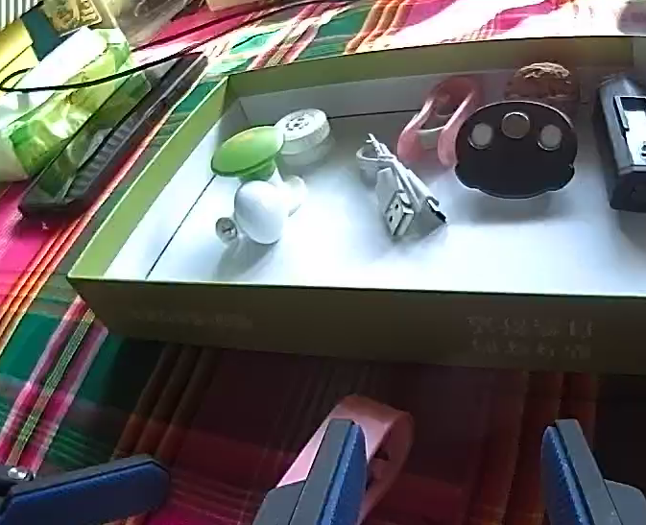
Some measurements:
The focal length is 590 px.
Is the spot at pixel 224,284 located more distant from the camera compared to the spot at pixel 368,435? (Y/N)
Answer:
Y
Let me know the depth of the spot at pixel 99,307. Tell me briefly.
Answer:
Close to 22.0 cm.
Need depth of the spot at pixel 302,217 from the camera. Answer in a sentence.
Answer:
That's 24.9 cm.
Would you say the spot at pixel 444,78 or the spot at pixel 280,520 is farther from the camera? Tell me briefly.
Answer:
Probably the spot at pixel 444,78.
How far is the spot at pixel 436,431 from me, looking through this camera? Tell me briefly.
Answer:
Depth: 16.3 cm.
